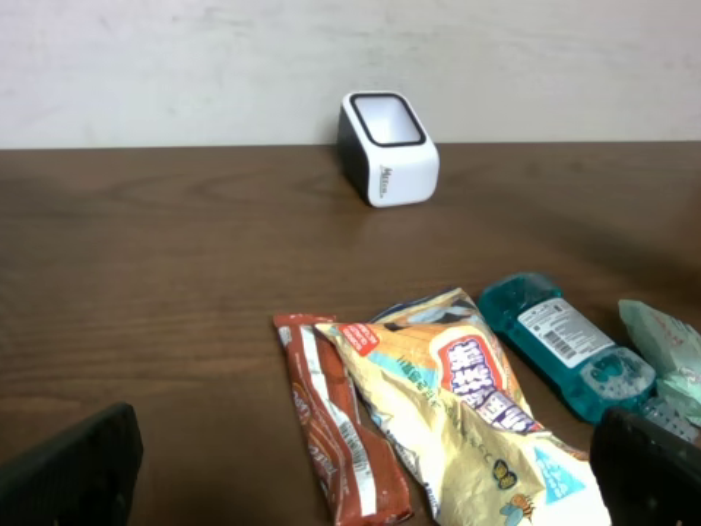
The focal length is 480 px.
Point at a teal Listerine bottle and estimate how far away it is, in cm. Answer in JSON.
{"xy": [600, 374], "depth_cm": 33.4}
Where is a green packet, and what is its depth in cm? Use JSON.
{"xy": [695, 386], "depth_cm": 33.5}
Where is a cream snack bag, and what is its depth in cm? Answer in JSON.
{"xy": [503, 477], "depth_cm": 24.8}
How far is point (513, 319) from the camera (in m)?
0.377
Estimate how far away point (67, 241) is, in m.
0.413
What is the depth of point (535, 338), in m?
0.362
